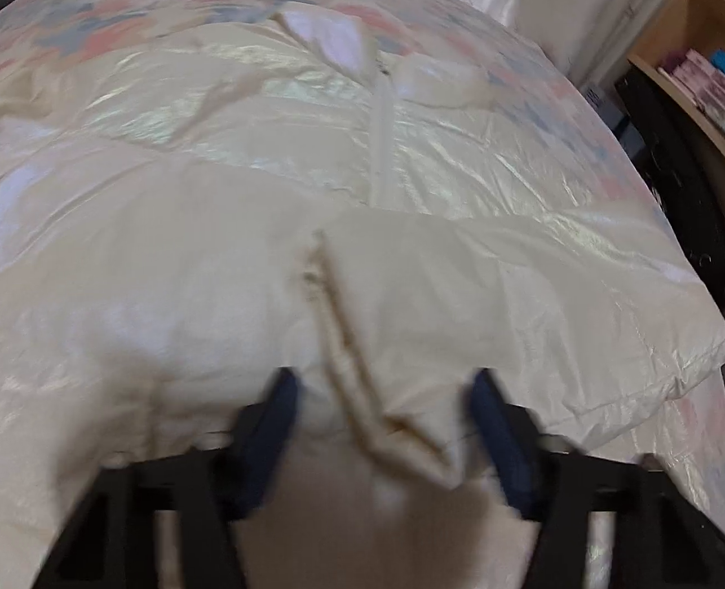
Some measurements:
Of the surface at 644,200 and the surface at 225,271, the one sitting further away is the surface at 644,200.
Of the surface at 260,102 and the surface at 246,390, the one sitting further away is the surface at 260,102.
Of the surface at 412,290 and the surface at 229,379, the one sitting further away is the surface at 412,290.
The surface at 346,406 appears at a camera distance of 122 mm.
